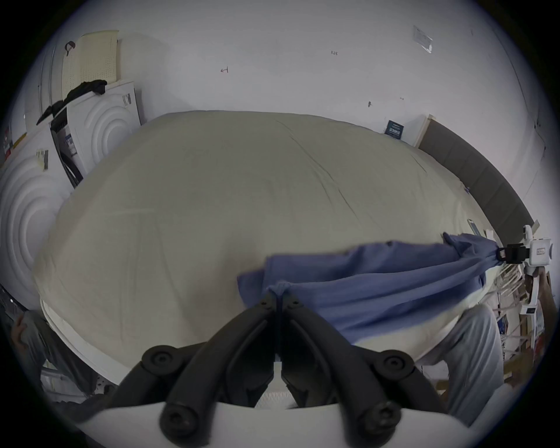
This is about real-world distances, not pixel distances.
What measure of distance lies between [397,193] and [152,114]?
57.57 inches

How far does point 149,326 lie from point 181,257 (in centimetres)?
10.7

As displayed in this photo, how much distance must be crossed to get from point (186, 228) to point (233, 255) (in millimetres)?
93

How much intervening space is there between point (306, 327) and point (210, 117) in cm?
87.9

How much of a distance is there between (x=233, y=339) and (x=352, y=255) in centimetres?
21.1

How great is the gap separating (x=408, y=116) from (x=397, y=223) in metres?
1.285

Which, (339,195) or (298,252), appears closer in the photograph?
(298,252)

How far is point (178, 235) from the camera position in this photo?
225 mm

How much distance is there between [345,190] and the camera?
1.138ft

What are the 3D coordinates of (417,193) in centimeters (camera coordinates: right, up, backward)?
(45.1, 10.4, -41.7)

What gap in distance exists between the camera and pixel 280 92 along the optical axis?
805 millimetres

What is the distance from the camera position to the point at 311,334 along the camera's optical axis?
0.066 metres

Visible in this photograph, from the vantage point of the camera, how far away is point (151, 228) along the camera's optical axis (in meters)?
0.225

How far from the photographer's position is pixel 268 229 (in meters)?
0.252

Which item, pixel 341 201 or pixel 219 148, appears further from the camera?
pixel 219 148

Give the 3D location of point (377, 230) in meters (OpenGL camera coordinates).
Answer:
(0.184, -0.012, -0.279)

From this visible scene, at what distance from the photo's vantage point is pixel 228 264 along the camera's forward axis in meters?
0.208

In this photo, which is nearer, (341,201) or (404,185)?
(341,201)

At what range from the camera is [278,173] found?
0.355m

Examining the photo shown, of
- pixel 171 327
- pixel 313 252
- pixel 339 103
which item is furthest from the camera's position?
pixel 339 103

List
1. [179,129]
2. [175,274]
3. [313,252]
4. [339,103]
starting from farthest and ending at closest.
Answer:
1. [339,103]
2. [179,129]
3. [313,252]
4. [175,274]

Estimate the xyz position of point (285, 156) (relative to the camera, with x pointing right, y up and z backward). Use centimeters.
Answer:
(1.2, 18.0, -41.2)

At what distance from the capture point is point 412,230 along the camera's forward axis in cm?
29.6
